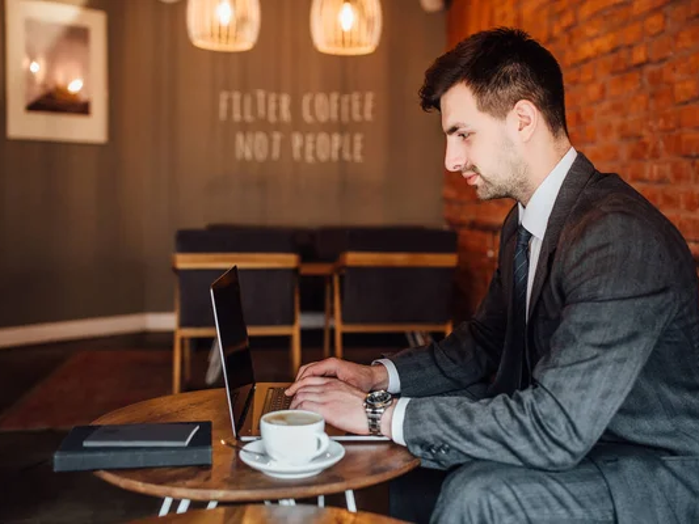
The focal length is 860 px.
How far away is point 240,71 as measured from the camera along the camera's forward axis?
6.68 meters

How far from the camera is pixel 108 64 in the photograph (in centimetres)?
640

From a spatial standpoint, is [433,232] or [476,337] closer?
[476,337]

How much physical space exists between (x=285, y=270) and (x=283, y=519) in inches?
131

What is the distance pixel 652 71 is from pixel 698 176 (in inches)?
20.6

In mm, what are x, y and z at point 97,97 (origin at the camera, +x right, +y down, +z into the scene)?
(-1841, -1204, 6333)

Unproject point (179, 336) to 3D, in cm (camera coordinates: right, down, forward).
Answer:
(-88, 38, 448)

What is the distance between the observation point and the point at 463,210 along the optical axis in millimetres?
6170

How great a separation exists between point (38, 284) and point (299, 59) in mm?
2571

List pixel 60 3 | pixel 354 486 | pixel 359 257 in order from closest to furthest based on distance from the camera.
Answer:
pixel 354 486 < pixel 359 257 < pixel 60 3

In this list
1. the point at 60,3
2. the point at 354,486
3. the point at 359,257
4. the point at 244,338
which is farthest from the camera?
the point at 60,3

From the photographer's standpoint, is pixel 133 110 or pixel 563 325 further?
pixel 133 110

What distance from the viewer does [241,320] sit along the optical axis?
188 centimetres

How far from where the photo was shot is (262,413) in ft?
5.52

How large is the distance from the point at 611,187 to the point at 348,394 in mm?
648

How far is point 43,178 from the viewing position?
6122 millimetres

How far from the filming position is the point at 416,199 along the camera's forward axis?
6.85 meters

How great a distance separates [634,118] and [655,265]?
6.37ft

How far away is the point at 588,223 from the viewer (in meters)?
1.53

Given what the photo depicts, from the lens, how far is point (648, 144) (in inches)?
123

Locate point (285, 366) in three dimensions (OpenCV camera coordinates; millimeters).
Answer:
(-392, 637, 5275)

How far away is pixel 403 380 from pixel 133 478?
0.74m

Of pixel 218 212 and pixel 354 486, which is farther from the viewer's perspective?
pixel 218 212
